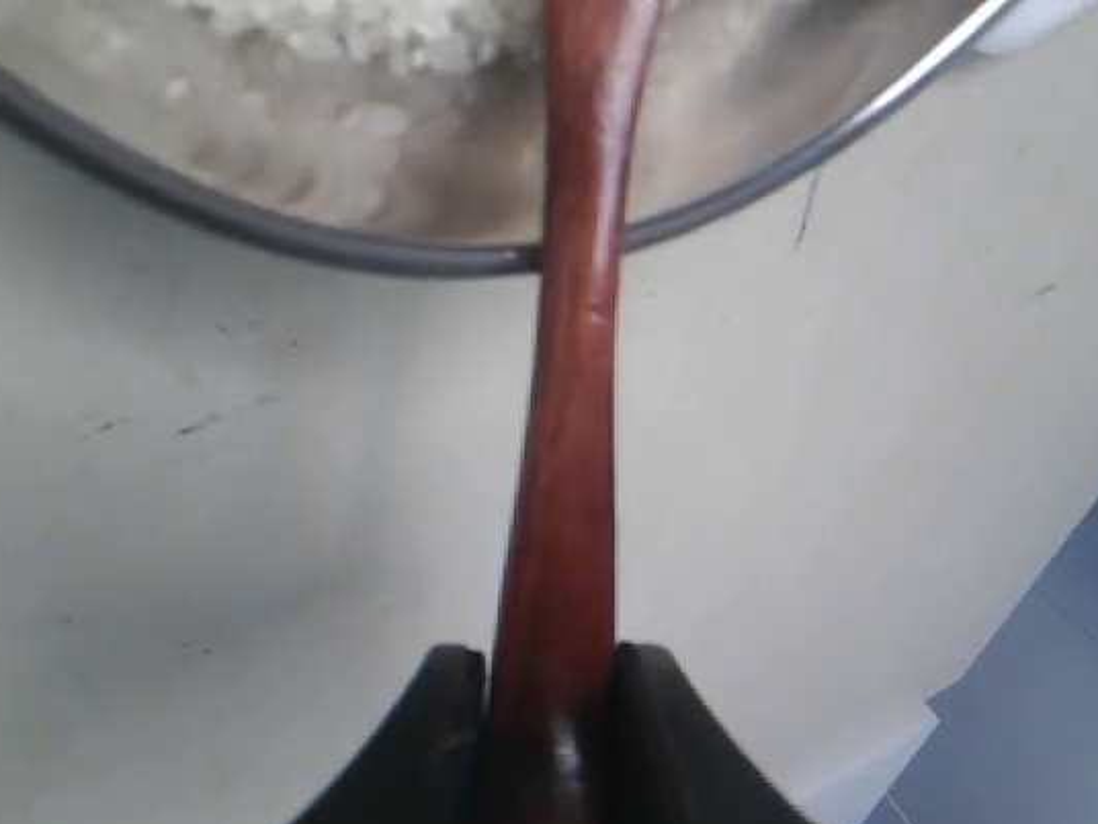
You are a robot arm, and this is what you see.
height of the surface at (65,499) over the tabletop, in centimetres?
0.0 centimetres
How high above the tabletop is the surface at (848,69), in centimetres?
5.7 centimetres
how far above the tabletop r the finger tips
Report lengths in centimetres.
9.1 centimetres
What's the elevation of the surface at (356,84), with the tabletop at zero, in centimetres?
3.9 centimetres
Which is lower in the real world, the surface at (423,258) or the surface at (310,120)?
the surface at (310,120)
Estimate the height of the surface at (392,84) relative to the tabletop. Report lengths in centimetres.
3.9 centimetres
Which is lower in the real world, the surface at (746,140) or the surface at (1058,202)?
the surface at (1058,202)
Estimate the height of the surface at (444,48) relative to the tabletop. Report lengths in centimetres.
4.1 centimetres
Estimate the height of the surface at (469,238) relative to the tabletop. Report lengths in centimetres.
6.3 centimetres
